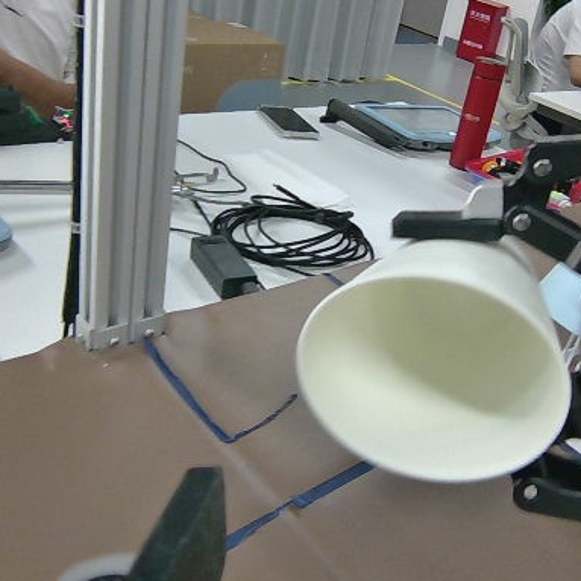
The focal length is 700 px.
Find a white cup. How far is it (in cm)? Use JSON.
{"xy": [434, 372], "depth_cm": 25.4}
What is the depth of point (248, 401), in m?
0.569
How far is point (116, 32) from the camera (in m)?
0.463
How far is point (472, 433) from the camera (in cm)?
23.6
